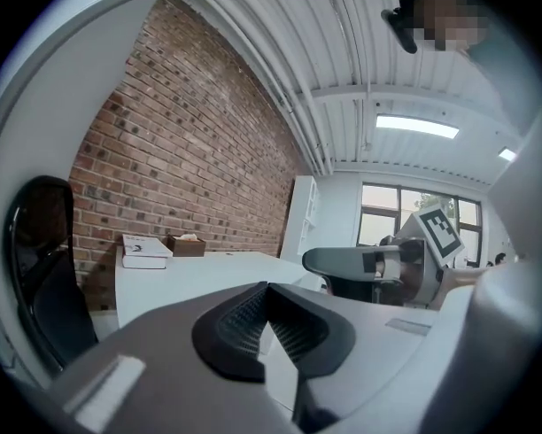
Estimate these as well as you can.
[INFO] camera-to-point (336, 136) distance: 2.19 meters.
[INFO] range to point (362, 149): 1.77 meters.
[INFO] point (300, 135) distance to camera: 1.90 meters.
